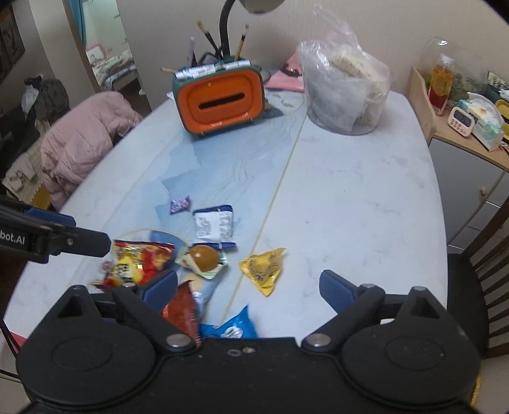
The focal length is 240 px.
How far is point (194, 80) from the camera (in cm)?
40.7
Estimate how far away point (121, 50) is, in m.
3.117
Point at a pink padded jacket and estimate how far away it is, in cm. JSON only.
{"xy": [78, 141], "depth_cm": 79.0}
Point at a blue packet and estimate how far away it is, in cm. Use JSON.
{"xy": [239, 326], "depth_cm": 24.2}
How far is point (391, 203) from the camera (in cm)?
36.0
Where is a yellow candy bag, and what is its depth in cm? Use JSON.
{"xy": [262, 267], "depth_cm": 28.9}
